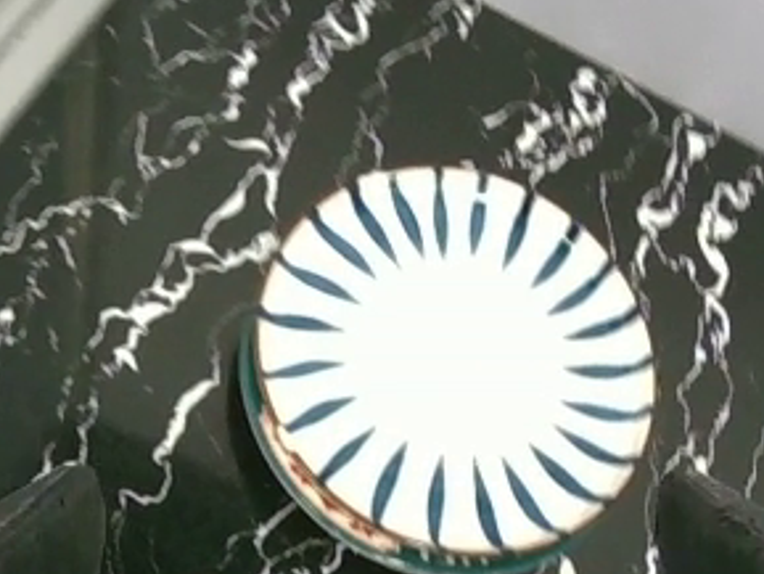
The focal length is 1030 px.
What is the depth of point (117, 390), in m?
0.47
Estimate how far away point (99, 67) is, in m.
0.55
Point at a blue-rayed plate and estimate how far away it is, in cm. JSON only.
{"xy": [453, 361], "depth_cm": 50.7}
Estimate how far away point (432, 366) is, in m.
0.50
